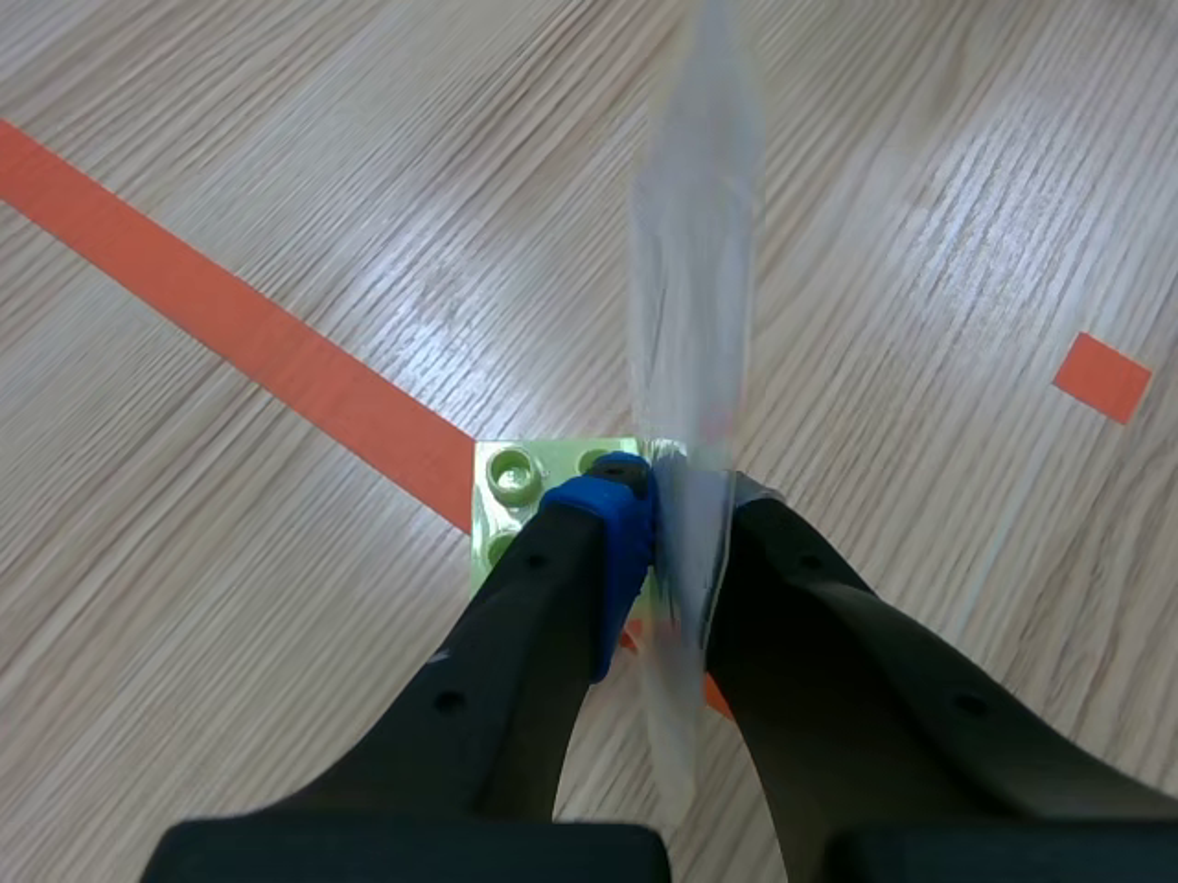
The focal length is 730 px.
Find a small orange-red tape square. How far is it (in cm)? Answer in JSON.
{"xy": [1097, 376], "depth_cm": 18.3}
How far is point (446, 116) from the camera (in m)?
0.220
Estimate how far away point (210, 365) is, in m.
0.194
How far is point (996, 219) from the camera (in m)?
0.200
